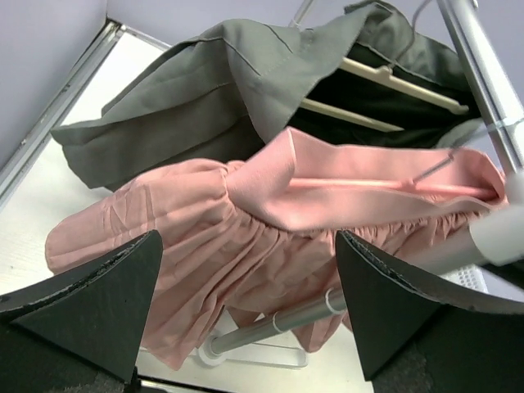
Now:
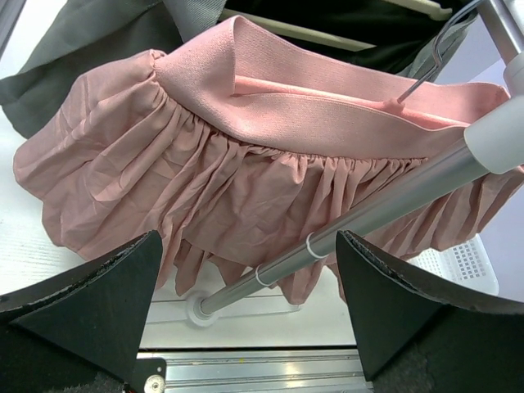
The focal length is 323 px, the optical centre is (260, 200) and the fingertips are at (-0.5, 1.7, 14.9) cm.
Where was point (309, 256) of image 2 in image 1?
[327, 310]
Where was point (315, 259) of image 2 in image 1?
[332, 313]
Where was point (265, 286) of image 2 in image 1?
[280, 333]
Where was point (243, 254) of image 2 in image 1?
[264, 305]
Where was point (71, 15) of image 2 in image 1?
[154, 86]
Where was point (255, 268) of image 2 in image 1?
[271, 314]
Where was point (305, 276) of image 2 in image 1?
[324, 327]
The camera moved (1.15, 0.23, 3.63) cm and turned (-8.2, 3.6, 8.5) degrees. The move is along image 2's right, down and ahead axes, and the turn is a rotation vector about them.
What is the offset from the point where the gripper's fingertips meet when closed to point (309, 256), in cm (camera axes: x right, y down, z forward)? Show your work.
Same point in image 1: (327, 310)
Lens distortion: small
With the camera's turn undone = (327, 310) rotated by (8.2, -3.6, -8.5) degrees = (316, 251)
Parallax in x = 316 - 309 = 7 px, too small to triangulate
Depth ≈ 25.1 cm
Right of the camera = (x - centre x) × depth / focal length = (309 - 260) × 25.1 / 323 = 3.8 cm
Down from the camera = (y - centre y) × depth / focal length = (256 - 200) × 25.1 / 323 = 4.4 cm
From the fingertips = (right, down, depth) - fingertips = (3.8, 4.4, 25.1) - (-0.5, 1.7, 14.9) = (4.3, 2.7, 10.2) cm
If I closed now, would that point be between the fingertips? no
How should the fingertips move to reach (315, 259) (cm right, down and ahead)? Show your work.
Same point in image 1: (332, 313)
Lens distortion: small
With the camera's turn undone = (332, 313) rotated by (8.2, -3.6, -8.5) degrees = (321, 253)
Parallax in x = 321 - 315 = 6 px, too small to triangulate
Depth ≈ 25.1 cm
Right of the camera = (x - centre x) × depth / focal length = (315 - 260) × 25.1 / 323 = 4.3 cm
Down from the camera = (y - centre y) × depth / focal length = (259 - 200) × 25.1 / 323 = 4.6 cm
From the fingertips = (right, down, depth) - fingertips = (4.3, 4.6, 25.1) - (-0.5, 1.7, 14.9) = (4.8, 2.9, 10.2) cm
If I closed now, would that point be between the fingertips? no
